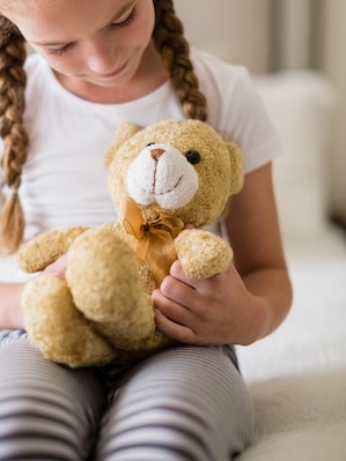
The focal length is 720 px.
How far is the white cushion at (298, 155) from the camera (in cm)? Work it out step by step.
Edge pixels: (289, 71), (319, 233)
Physical size ≈ 38.3 cm
Size in the image = √((319 - 289)² + (233 - 71)²) = 165 px
Depth = focal length × physical size / size in the image = 720 × 38.3 / 165 = 167.1 cm
